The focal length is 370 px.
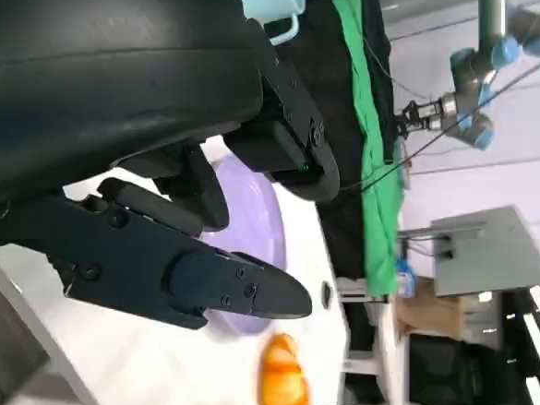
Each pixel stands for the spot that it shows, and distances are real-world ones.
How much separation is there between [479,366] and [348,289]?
1506 mm

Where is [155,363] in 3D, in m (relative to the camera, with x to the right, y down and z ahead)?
(-0.087, 0.124, 0.273)

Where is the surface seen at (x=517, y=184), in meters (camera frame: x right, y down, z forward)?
(1.394, -0.104, 2.036)

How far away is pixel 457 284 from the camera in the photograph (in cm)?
127.2

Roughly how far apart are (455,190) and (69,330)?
230.2 centimetres

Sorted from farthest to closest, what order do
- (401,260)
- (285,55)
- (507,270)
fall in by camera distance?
(401,260), (507,270), (285,55)

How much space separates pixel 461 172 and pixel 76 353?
227.6 cm

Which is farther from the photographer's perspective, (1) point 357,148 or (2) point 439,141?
(2) point 439,141

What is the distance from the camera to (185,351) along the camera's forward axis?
30.7cm

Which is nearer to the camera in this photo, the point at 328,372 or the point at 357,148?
the point at 328,372

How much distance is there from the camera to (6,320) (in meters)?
0.90

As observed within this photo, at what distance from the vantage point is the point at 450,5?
4.901ft

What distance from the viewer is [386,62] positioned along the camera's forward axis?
1.17m

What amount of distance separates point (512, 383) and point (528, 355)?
3.78m

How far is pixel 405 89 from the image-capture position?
2082 mm

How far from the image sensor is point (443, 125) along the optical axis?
4.084 feet

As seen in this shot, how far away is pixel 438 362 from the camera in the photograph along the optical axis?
202.3 cm

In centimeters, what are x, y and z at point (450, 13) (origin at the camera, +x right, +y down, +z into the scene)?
(96.5, -102.0, 195.6)

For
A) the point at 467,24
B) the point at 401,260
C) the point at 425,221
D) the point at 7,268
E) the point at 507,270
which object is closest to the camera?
the point at 7,268

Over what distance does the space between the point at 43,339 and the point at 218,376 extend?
19.1 centimetres

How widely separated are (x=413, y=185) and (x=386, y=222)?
4.371 feet

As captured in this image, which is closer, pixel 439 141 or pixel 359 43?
pixel 359 43

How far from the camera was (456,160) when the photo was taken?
2.10 meters
